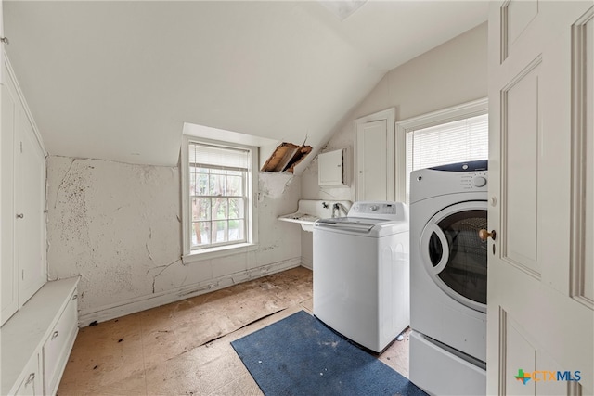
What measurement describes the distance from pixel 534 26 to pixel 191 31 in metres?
1.79

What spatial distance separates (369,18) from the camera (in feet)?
5.60

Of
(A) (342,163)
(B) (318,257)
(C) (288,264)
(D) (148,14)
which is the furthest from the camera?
(C) (288,264)

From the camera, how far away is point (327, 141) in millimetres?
3189

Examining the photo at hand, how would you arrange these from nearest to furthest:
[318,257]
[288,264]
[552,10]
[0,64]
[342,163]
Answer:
[552,10] → [0,64] → [318,257] → [342,163] → [288,264]

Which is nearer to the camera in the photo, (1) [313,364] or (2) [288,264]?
(1) [313,364]

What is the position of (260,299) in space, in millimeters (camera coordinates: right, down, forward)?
(-428, 1180, 2539)

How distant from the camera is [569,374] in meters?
0.44

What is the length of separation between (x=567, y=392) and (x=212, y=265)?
2872 mm

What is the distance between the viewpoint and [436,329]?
131 centimetres

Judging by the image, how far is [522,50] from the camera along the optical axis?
25.2 inches

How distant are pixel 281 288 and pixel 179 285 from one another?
3.98 ft

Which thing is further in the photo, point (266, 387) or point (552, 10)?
point (266, 387)

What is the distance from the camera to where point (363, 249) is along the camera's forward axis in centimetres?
165

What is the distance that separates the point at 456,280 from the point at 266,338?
150 cm

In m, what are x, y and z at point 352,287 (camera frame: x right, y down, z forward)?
(0.44, 0.72, 1.75)

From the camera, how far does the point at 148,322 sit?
6.88 ft

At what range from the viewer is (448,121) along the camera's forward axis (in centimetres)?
201

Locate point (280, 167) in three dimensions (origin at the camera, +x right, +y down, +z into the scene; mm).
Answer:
(-249, -470, 3342)

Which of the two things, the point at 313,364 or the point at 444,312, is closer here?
the point at 444,312

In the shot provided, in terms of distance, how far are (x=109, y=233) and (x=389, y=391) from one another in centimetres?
273

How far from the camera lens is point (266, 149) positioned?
3049 mm

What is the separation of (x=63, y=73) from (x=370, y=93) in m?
2.77
